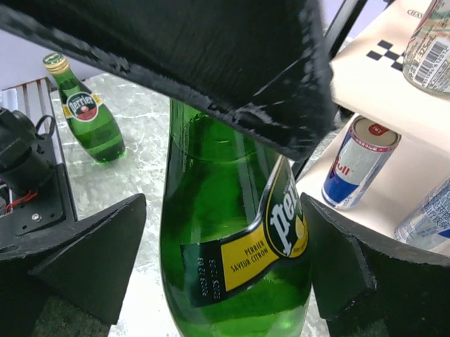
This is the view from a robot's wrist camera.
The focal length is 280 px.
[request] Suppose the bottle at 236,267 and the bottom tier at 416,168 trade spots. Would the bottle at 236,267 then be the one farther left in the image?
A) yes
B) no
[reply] B
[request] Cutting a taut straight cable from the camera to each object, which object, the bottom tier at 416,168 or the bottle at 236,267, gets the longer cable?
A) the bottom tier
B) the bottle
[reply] A
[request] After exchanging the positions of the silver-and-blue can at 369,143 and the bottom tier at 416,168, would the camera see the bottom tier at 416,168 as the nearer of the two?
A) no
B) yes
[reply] B
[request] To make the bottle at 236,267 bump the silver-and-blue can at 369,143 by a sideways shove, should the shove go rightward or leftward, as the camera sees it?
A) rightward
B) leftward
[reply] A
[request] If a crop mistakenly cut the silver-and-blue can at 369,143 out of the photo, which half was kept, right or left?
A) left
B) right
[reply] A
